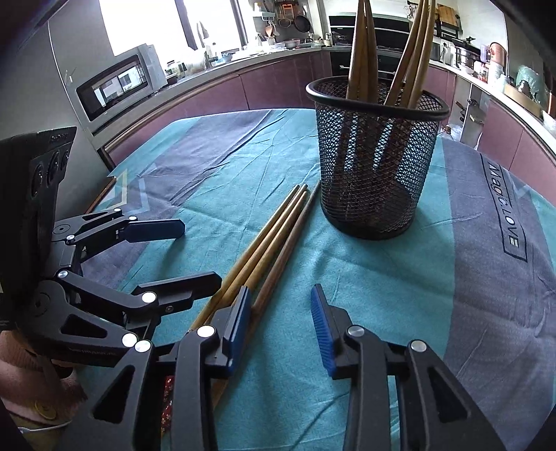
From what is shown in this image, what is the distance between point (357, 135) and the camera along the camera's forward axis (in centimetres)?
9.2

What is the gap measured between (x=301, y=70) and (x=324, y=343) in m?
1.830

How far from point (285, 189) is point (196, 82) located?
2.508 ft

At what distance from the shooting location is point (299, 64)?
122.1cm

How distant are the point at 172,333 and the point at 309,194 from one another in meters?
0.155

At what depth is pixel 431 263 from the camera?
12.2 centimetres

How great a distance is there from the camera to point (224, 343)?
72 mm

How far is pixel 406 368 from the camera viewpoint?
0.060 meters

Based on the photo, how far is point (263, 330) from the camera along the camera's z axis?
0.387 ft

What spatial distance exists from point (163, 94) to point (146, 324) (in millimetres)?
761

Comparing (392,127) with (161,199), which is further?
(161,199)

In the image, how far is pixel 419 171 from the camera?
0.329 ft

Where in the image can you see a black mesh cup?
[375, 173]

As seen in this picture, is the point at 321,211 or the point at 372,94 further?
the point at 321,211

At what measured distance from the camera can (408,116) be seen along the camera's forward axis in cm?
6.8

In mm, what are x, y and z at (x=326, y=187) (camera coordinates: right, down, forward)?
(33, -37, 144)

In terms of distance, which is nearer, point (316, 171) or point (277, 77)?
point (316, 171)

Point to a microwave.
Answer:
(118,83)

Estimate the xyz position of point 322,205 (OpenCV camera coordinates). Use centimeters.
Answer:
(3.4, -2.7, 16.6)
